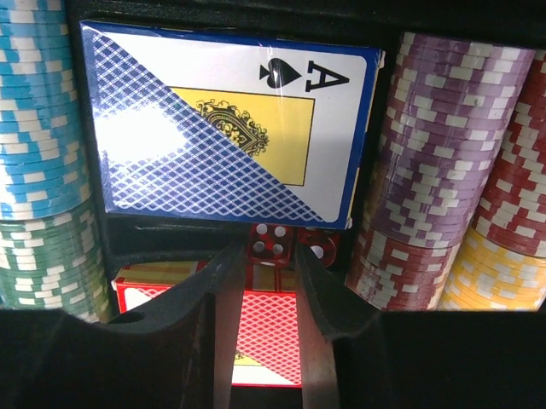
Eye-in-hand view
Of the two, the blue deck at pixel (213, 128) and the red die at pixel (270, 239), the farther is the red die.
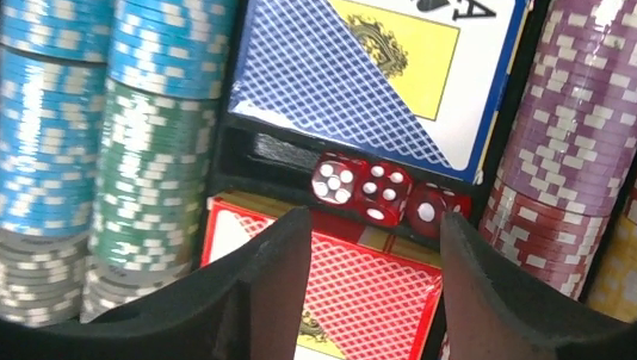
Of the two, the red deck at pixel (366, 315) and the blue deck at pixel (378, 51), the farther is the red deck.
